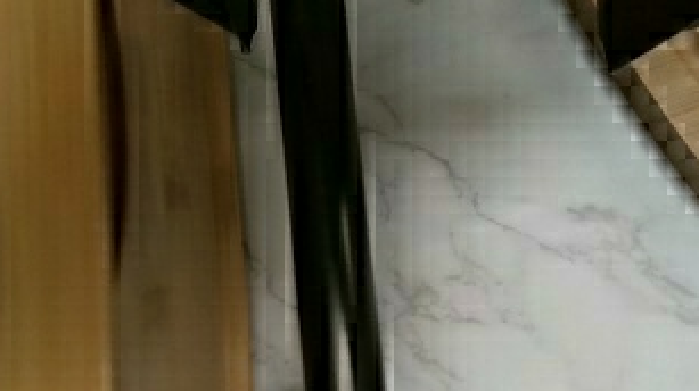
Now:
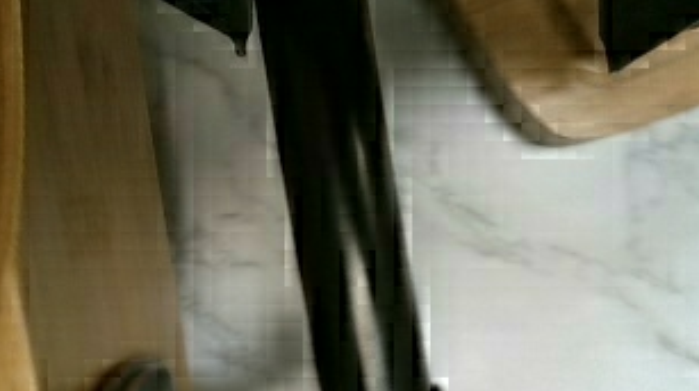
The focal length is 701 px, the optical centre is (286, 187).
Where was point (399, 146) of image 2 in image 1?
[606, 224]
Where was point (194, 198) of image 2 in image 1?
[422, 262]
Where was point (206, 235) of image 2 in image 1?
[431, 293]
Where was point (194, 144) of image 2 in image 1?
[423, 216]
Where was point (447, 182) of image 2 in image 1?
[650, 258]
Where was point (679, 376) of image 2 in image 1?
out of view
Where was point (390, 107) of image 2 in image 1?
[598, 191]
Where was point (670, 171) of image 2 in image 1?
out of view
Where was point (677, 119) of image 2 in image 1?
out of view
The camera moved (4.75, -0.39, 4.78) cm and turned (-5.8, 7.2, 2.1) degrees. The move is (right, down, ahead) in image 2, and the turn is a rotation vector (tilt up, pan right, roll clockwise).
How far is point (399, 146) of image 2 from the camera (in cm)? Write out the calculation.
Match in image 1: (606, 224)
Lens distortion: small
Without the rotation = (606, 224) rotated by (5.8, -7.2, -2.1) degrees = (505, 143)
Disparity in x = 505 - 399 = 106 px
Pixels from centre = 505 - 286 = 219 px
Depth = (focal length * move right - pixels from centre * move ahead) / disparity = (701 * 4.75 - 219 * 4.78) / 106 = (3329.75 - 1046.82) / 106 = 2282.93 / 106 = 21.5 cm
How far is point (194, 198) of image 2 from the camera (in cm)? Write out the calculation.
Match in image 1: (422, 262)
Lens distortion: small
Without the rotation = (422, 262) rotated by (5.8, -7.2, -2.1) degrees = (333, 187)
Disparity in x = 333 - 194 = 139 px
Pixels from centre = 333 - 286 = 47 px
Depth = (focal length * move right - pixels from centre * move ahead) / disparity = (701 * 4.75 - 47 * 4.78) / 139 = (3329.75 - 224.66) / 139 = 3105.09 / 139 = 22.3 cm
